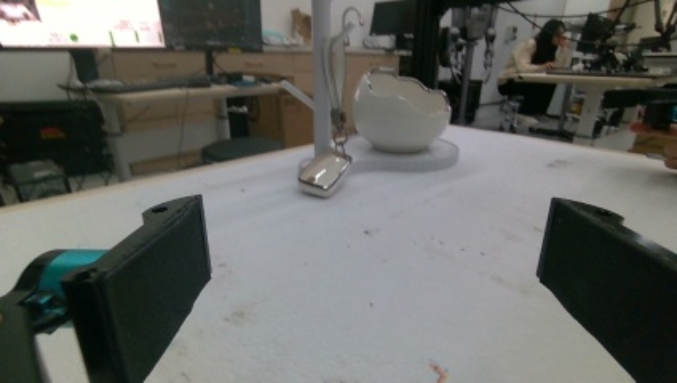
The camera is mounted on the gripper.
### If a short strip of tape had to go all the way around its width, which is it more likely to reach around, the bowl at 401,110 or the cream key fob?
the cream key fob

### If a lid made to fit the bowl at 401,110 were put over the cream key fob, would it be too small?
no

